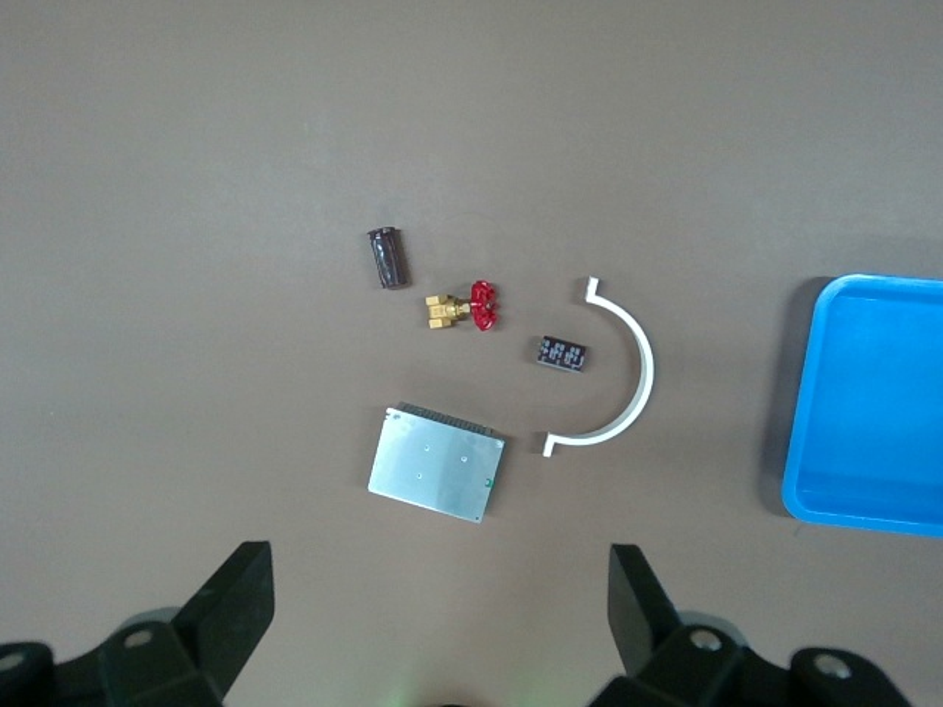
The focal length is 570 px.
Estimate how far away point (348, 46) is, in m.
0.591
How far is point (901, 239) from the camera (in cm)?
57.8
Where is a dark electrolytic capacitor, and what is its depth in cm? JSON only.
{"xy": [385, 239], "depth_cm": 59.4}
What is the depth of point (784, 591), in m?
0.644
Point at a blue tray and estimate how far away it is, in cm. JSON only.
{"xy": [865, 445], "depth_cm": 61.2}
